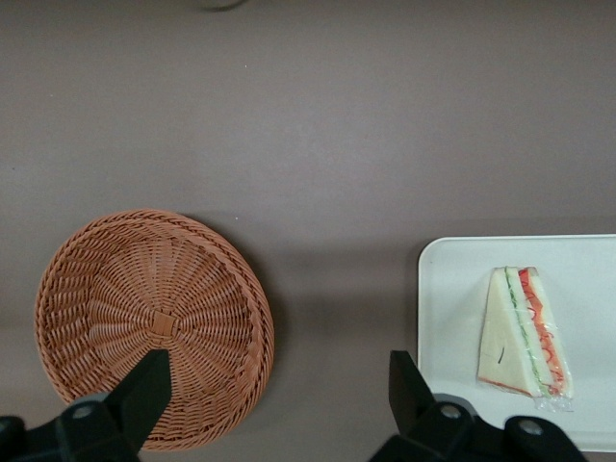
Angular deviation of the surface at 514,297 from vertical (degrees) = 39 deg
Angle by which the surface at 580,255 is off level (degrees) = 0 deg
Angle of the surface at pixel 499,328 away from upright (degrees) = 5 deg
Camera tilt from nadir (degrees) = 7 deg
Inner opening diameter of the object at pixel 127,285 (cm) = 26.6 cm
